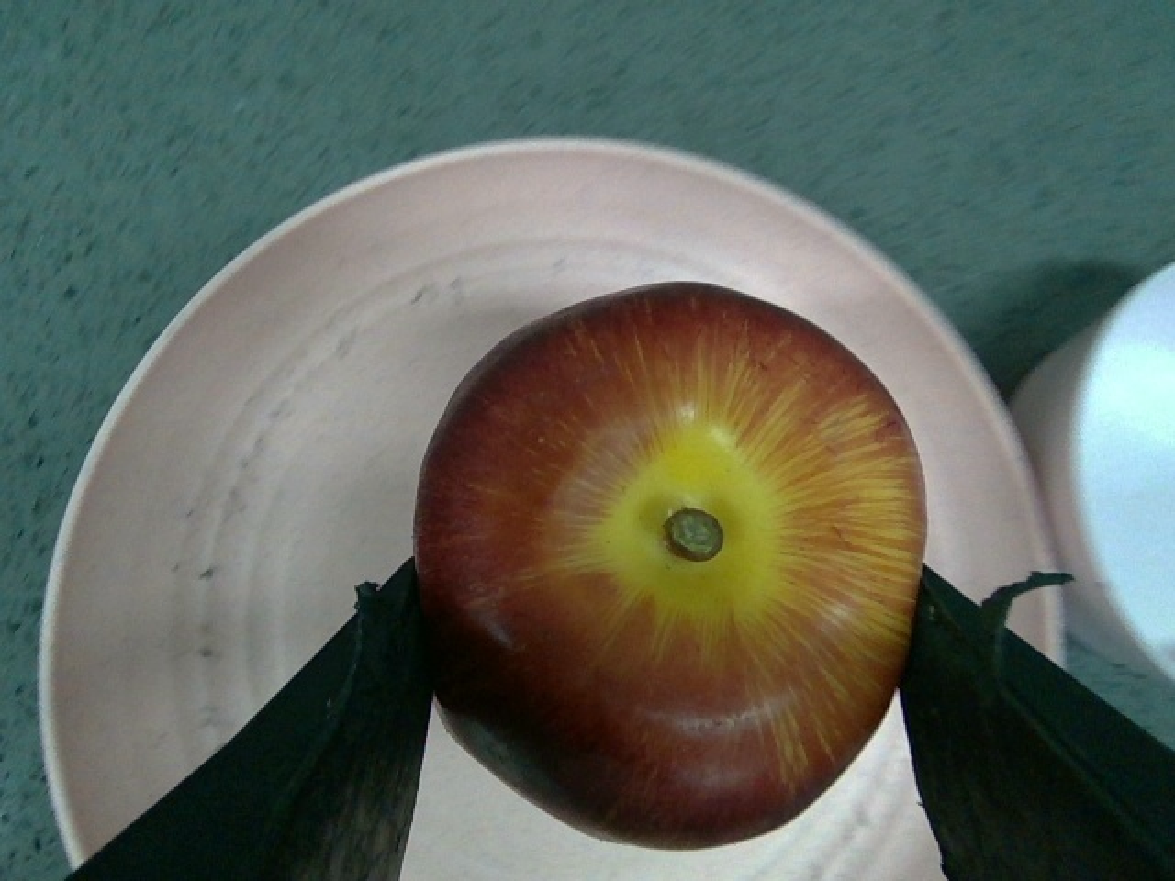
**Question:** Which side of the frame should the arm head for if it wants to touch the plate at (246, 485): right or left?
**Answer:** left

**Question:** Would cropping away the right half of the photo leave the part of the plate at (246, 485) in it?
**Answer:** yes

